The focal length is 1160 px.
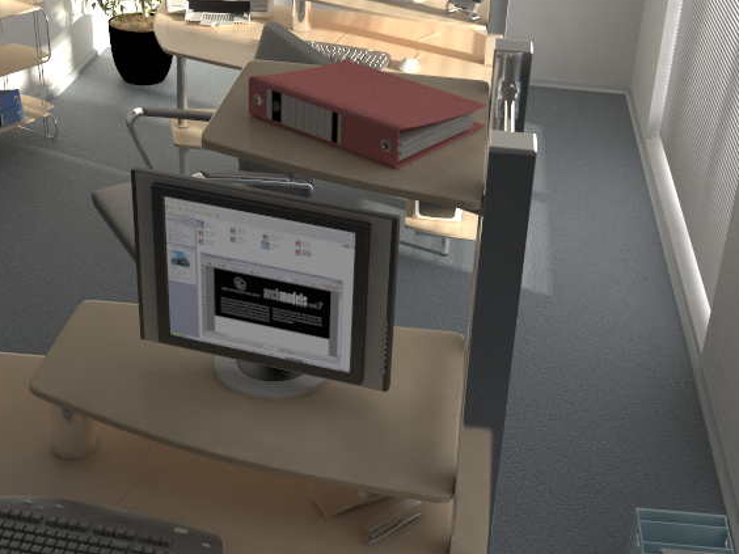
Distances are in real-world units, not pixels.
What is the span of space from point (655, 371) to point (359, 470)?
2.16m

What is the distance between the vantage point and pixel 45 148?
17.9 feet

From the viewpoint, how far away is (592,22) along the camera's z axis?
6318 mm

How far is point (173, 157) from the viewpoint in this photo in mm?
5420

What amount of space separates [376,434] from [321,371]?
0.16m

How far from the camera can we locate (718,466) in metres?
3.55

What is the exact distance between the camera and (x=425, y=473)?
213 cm

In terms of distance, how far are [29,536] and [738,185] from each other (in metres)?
2.49

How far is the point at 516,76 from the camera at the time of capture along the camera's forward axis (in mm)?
2167

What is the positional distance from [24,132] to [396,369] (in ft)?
12.1

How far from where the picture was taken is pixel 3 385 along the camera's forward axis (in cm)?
259

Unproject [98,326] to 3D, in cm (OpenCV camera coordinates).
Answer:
(-56, 10, 252)

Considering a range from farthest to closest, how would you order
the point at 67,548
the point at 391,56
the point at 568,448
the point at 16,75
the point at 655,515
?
1. the point at 16,75
2. the point at 391,56
3. the point at 568,448
4. the point at 655,515
5. the point at 67,548

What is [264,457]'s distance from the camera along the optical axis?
2155 mm

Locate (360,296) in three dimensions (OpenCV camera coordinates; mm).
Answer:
(-14, 36, 2164)

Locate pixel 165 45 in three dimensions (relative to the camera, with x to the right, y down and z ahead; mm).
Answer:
(-783, -899, 4570)

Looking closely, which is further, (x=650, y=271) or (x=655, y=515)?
(x=650, y=271)

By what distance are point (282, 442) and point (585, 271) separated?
8.77 feet

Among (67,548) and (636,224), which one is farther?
(636,224)

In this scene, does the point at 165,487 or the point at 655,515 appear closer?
the point at 165,487

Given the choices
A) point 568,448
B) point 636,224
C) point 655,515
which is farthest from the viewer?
point 636,224

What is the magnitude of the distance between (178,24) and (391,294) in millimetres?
2959

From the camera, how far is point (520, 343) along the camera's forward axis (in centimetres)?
416
